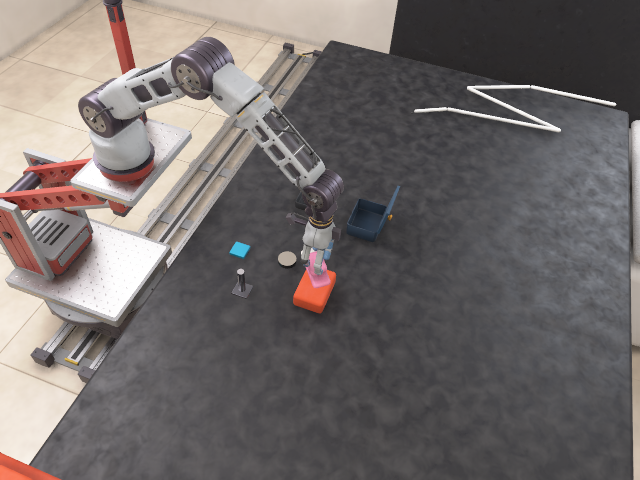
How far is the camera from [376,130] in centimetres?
213.1

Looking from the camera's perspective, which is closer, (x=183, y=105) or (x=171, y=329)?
(x=171, y=329)

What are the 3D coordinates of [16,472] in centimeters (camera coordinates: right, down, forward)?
(-57.3, 43.9, 103.1)

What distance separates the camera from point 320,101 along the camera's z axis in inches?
87.97

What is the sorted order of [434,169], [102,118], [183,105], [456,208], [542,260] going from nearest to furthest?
1. [102,118]
2. [542,260]
3. [456,208]
4. [434,169]
5. [183,105]

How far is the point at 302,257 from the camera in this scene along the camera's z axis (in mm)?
1380

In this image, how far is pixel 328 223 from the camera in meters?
1.31

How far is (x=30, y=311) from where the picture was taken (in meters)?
2.34

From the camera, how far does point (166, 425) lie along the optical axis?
133.2cm

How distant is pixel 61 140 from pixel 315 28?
1831 mm

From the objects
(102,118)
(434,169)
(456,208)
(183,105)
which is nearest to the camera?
(102,118)

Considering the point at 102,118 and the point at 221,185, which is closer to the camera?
the point at 102,118

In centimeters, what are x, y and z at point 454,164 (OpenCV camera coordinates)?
(49.8, -28.0, 202.5)

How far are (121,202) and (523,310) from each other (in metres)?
1.21

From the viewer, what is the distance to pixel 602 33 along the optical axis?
2435 millimetres

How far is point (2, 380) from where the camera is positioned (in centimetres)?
213.5

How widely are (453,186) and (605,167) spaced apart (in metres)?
0.62

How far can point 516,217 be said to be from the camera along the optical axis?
1.86 meters

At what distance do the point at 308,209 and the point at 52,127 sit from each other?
2461mm

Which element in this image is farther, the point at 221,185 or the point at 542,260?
the point at 221,185

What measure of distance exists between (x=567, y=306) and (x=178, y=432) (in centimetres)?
115.6

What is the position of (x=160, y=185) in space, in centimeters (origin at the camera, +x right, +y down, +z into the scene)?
(-84.1, -28.8, 288.3)

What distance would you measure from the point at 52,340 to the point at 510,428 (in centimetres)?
177.6
